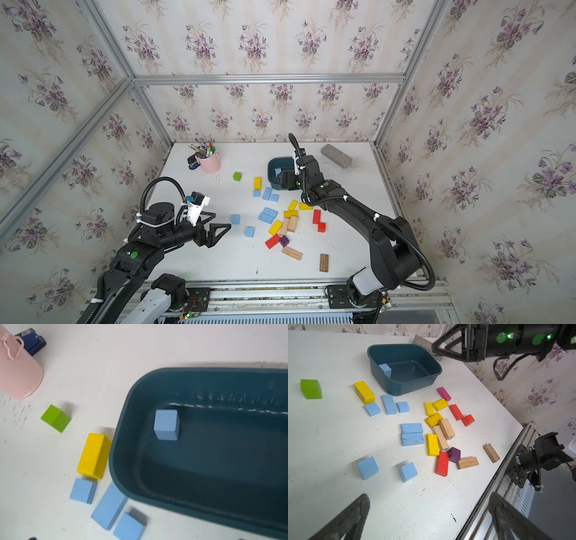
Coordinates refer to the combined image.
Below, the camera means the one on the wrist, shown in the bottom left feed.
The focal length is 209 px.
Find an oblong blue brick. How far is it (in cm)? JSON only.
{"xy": [109, 506], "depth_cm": 28.0}
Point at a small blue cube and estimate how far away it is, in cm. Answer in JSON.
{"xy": [83, 491], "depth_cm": 30.0}
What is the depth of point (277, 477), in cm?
24.7
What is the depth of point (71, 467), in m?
0.34
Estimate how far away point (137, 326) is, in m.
0.43
